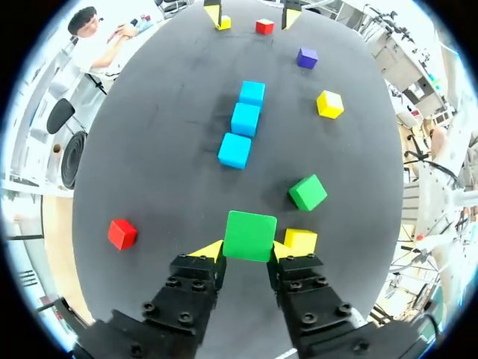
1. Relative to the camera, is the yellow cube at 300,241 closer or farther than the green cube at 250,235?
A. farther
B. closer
A
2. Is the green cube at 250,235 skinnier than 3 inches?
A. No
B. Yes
B
